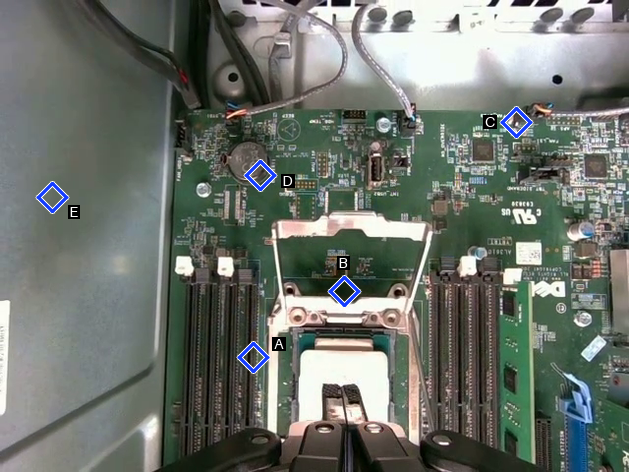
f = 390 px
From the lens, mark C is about 7.9 inches away.
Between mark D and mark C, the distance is 5.3 inches.
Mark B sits 7.8 inches from the camera.
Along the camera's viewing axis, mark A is 7.7 inches out.
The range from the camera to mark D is 7.9 inches.
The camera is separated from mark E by 4.7 inches.
